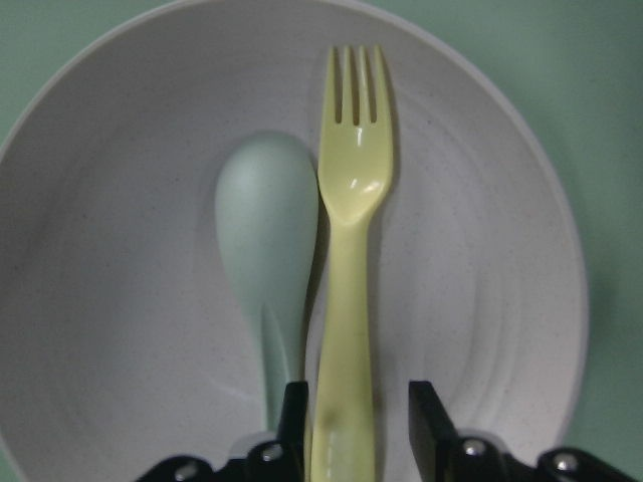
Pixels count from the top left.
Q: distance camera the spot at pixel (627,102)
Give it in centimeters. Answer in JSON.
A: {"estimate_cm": 15.4}
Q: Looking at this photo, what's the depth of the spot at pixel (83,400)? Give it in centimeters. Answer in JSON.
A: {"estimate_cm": 17.2}
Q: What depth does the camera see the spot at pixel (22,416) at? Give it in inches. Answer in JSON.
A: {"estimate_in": 6.4}
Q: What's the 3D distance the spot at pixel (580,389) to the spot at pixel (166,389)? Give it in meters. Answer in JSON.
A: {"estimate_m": 0.145}
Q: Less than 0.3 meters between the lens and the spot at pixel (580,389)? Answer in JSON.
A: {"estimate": true}
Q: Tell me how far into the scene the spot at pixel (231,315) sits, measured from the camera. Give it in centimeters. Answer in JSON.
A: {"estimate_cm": 16.8}
